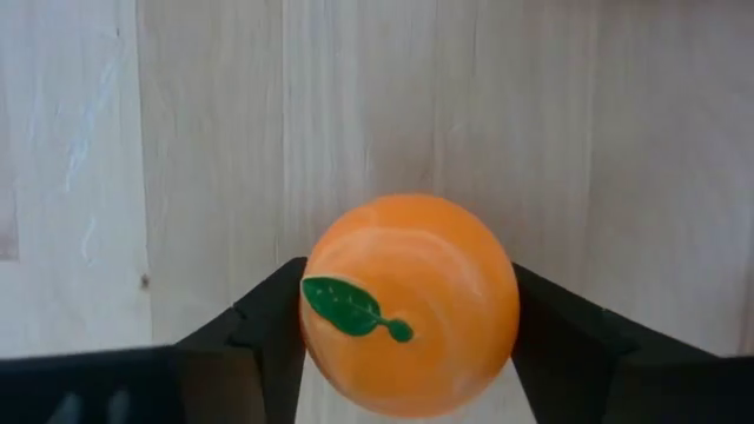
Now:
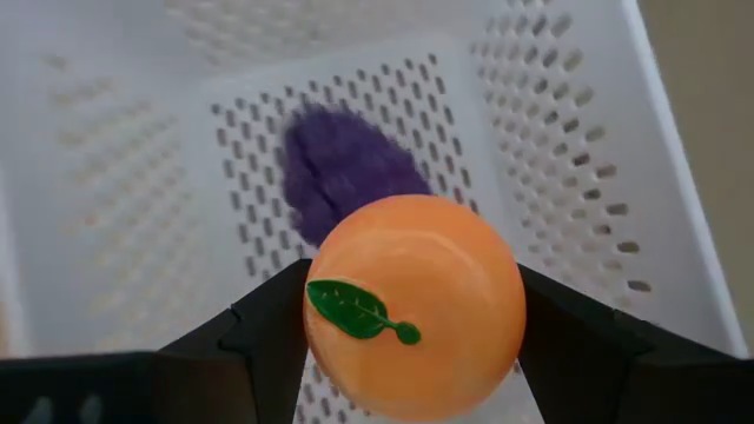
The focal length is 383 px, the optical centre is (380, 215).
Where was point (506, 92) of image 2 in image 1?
out of view
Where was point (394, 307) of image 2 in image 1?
moved
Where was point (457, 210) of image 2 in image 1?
moved
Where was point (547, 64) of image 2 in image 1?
out of view
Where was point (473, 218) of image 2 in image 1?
moved
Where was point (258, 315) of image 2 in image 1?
on the gripper
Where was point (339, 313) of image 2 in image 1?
moved
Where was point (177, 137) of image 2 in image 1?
out of view
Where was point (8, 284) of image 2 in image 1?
out of view
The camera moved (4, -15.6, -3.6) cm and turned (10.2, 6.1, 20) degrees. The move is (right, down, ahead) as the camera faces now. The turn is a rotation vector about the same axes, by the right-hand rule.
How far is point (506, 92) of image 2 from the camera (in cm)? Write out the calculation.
Same point in image 1: out of view, so can't triangulate
Depth ≈ 14.6 cm
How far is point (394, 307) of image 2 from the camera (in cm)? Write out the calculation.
Same point in image 1: it moved, so can't triangulate
Depth ≈ 7.6 cm
